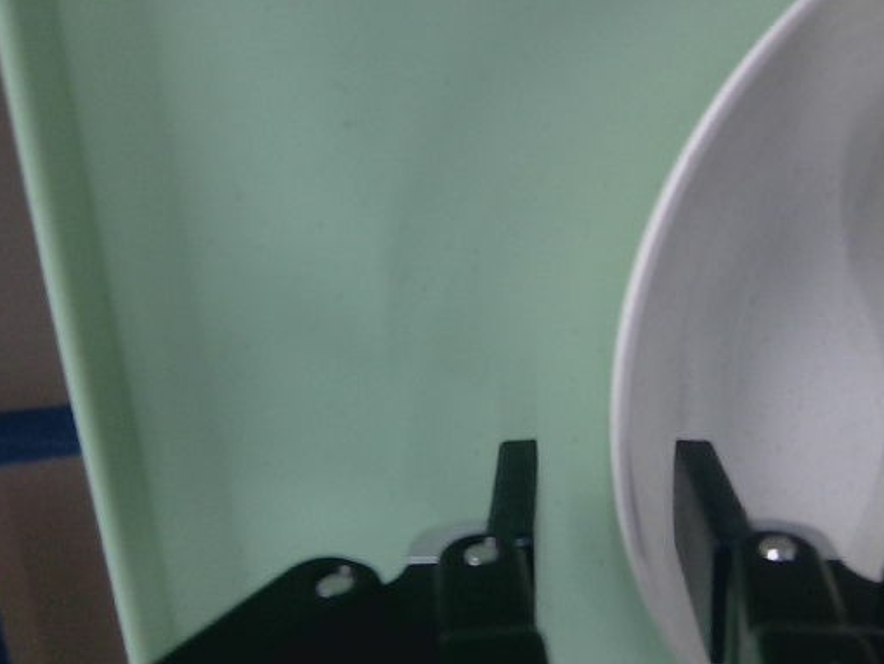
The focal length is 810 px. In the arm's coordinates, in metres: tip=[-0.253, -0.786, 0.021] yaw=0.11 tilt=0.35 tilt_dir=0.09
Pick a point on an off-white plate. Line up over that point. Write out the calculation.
Off-white plate: pixel (770, 337)
Spot straight below the gripper: (609, 497)
Error right in the picture ≈ 0.051 m
Error up in the picture ≈ 0.023 m
Picture right, in the arm's axes = (cos(yaw), sin(yaw)) = (cos(0.11), sin(0.11)) = (0.994, 0.110)
Picture up, in the arm's axes = (-sin(yaw), cos(yaw)) = (-0.110, 0.994)
Move = error right * picture right + error up * picture up = 0.051 * (0.994, 0.110) + 0.023 * (-0.110, 0.994) = (0.048, 0.028) m
Target = tip + move = (-0.253, -0.786) + (0.048, 0.028) = (-0.205, -0.758) m
Length of the move = sqrt(0.048^2 + 0.028^2) = 0.056 m
Lined up before the move (within 0.02 m)? 0.056 >= 0.02, so no
